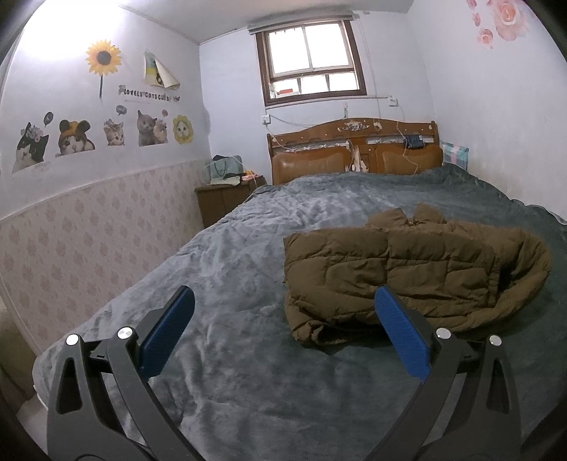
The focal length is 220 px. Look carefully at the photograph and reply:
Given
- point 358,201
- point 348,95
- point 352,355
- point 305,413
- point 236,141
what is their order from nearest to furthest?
point 305,413
point 352,355
point 358,201
point 348,95
point 236,141

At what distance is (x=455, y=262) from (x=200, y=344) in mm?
472

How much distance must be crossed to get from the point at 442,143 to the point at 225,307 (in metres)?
2.258

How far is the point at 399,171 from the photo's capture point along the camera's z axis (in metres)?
1.761

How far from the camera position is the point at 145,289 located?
1.699 ft

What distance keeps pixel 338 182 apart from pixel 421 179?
2.323ft

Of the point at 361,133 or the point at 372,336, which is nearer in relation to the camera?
the point at 372,336

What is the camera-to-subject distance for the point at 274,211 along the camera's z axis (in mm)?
1174

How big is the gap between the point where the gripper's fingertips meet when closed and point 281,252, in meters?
0.552

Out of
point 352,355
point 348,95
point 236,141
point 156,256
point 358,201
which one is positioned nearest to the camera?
point 352,355

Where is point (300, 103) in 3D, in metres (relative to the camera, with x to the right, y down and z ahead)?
(0.172, -1.270, 1.977)

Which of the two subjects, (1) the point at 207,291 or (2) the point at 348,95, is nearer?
(1) the point at 207,291

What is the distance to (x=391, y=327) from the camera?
0.092 meters

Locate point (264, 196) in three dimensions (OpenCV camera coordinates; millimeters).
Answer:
(-140, -222, 1594)

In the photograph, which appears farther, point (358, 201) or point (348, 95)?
point (348, 95)

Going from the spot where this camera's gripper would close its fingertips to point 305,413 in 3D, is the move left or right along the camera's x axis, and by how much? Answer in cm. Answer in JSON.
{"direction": "right", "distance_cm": 2.9}

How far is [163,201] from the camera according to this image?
5.310ft

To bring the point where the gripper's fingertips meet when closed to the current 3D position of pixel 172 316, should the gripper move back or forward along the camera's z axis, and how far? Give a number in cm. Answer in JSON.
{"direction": "back", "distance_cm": 4.3}

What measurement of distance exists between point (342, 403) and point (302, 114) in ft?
7.448

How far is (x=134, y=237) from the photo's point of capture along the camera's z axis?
4.242ft

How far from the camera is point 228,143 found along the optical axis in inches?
89.41

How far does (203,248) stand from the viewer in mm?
787

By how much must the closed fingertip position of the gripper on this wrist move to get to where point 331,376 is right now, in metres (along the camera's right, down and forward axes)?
(0.073, 0.190, 0.134)

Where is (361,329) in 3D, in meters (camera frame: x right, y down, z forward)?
(0.132, 0.173, 0.320)

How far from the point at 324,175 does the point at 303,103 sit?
89.4 centimetres

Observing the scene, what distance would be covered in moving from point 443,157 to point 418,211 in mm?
1802

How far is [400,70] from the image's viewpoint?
158.4 cm
